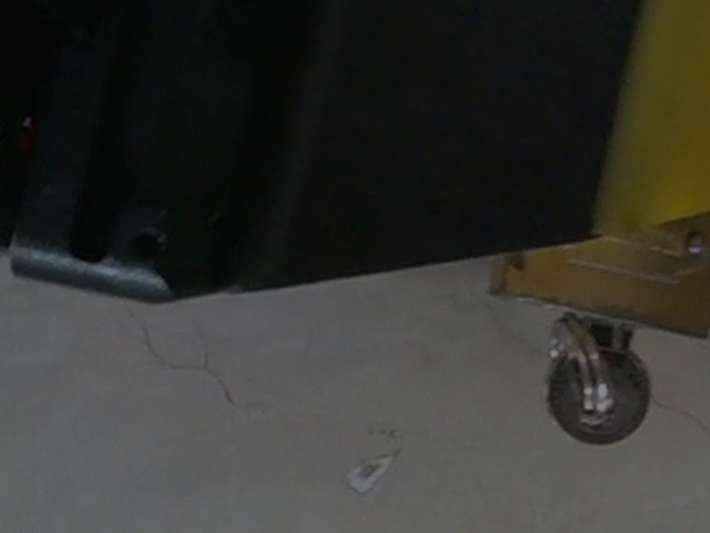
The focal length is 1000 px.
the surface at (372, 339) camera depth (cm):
20
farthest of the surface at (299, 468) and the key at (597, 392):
surface at (299, 468)
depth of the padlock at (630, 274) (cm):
12
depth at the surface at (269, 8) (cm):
10
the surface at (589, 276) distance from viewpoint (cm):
12
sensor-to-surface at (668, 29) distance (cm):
10
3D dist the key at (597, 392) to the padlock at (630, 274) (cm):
2
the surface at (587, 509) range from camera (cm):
16
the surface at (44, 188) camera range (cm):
10
